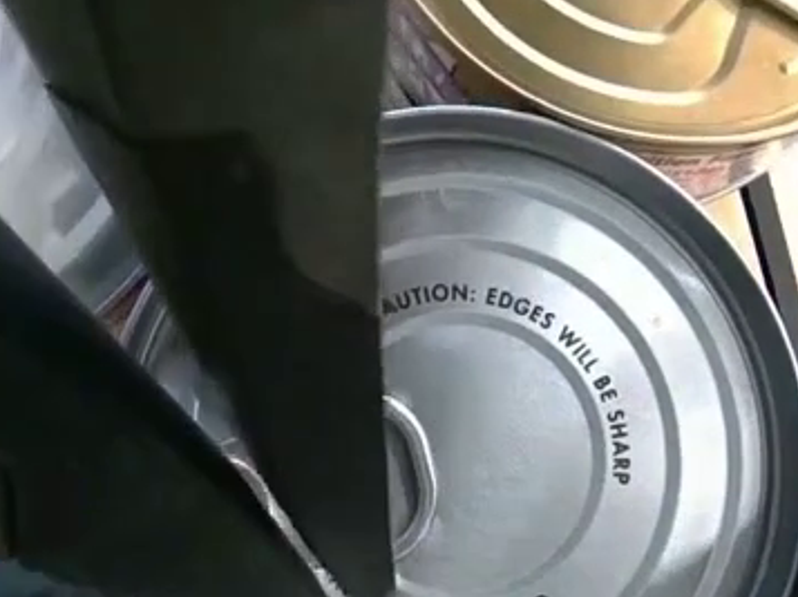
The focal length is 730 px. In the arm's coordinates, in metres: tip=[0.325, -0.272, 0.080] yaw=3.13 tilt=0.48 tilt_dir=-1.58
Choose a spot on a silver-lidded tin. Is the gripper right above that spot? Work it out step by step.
Silver-lidded tin: at (580, 394)
Where the gripper would land: (469, 518)
Error right in the picture ~ 0.011 m
Error up in the picture ~ 0.016 m
Picture right, in the arm's axes = (cos(yaw), sin(yaw)) = (cos(3.13), sin(3.13)) = (-1.000, 0.012)
Picture up, in the arm's axes = (-sin(yaw), cos(yaw)) = (-0.012, -1.000)
Move = error right * picture right + error up * picture up = 0.011 * (-1.000, 0.012) + 0.016 * (-0.012, -1.000) = (-0.011, -0.016) m
Goal = tip + move = (0.325, -0.272) + (-0.011, -0.016) = (0.314, -0.288) m
Length of the move = sqrt((-0.011)**2 + (-0.016)**2) = 0.019 m
Lined up (within 0.02 m)? 0.019 < 0.02, so yes
